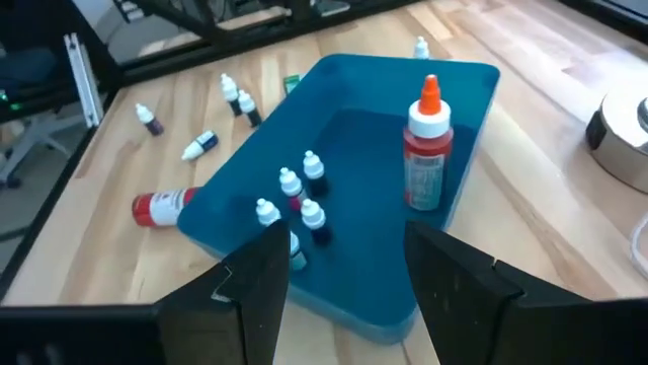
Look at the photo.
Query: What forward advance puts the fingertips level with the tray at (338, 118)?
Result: 12.0 inches
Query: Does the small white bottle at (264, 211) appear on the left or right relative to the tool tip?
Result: Left
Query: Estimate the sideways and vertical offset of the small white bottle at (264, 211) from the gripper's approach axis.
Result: 2.3 inches left and 2.5 inches down
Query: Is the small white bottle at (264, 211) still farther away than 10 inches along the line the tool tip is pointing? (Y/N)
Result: N
